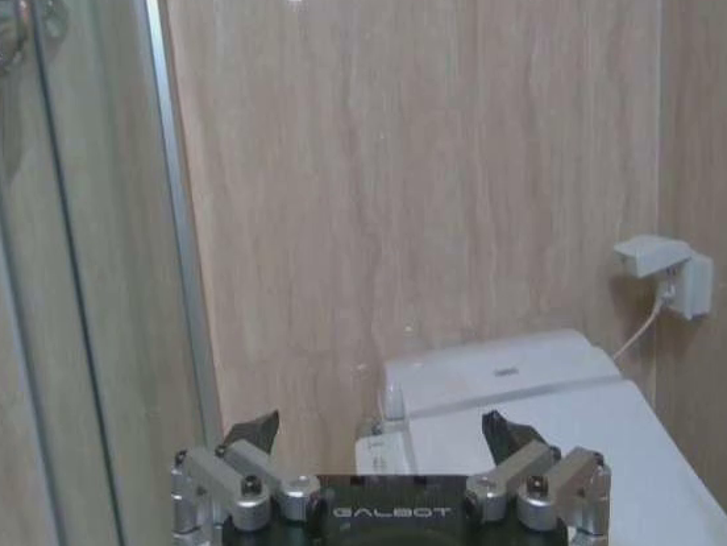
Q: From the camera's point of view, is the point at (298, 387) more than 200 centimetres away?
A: nope
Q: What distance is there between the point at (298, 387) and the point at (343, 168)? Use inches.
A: That's roughly 15.2 inches.
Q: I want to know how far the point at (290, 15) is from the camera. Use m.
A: Somewhere near 0.913 metres.
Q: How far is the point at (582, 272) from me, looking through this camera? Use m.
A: I'd say 1.004 metres.
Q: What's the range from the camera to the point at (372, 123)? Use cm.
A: The point at (372, 123) sits about 93.9 centimetres away.
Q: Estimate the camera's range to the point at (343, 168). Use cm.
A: Estimated at 94.5 centimetres.
